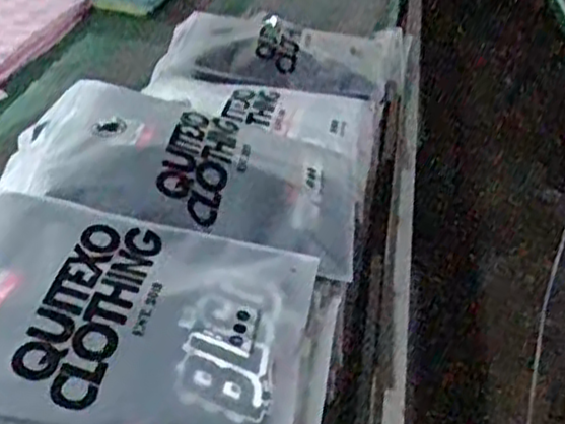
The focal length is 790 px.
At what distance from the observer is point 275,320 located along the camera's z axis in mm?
620

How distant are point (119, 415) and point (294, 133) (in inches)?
20.09

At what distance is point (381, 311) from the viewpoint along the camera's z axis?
91.2cm

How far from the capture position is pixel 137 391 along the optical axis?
55.1cm

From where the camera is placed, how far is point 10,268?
61.6cm

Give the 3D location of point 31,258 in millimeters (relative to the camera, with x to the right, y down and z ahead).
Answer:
(-199, 37, 627)

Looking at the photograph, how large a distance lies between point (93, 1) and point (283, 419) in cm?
144.9

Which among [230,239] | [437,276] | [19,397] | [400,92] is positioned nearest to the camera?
[19,397]

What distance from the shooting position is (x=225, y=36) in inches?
45.85

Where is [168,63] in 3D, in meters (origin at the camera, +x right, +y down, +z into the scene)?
(-0.173, -0.226, 1.198)

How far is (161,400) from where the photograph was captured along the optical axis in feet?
1.81

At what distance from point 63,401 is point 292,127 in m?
0.54

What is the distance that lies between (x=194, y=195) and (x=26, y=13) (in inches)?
42.39

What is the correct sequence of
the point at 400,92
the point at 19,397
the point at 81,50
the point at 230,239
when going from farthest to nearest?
the point at 81,50
the point at 400,92
the point at 230,239
the point at 19,397

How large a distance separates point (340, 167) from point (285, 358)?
329mm

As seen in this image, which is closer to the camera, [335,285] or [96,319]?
[96,319]

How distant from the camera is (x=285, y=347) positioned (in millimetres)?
604

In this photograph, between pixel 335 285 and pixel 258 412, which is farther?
pixel 335 285

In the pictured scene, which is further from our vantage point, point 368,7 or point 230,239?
point 368,7

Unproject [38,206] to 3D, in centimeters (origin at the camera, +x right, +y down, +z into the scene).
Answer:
(-20.8, -0.5, 67.2)

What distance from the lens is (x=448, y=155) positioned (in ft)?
3.53

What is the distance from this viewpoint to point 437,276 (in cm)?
109.6

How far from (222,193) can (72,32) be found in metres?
1.00
